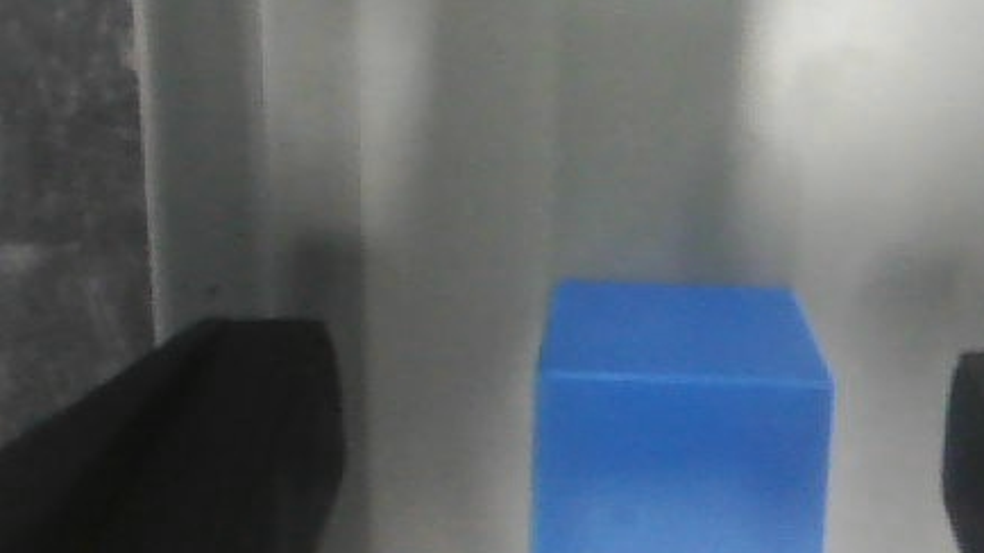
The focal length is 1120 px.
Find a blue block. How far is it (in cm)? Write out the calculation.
Position in the image: (683, 409)
Endpoints: (536, 460), (826, 471)
Size in the image = √((826 - 536)² + (471 - 460)²) = 290 px
Actual size ≈ 3.4 cm
Depth = focal length · actual size / size in the image = 1120 · 3.4 / 290 = 13.1 cm
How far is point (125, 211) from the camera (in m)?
0.163
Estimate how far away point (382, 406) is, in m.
0.166
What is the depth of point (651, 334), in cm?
14.3
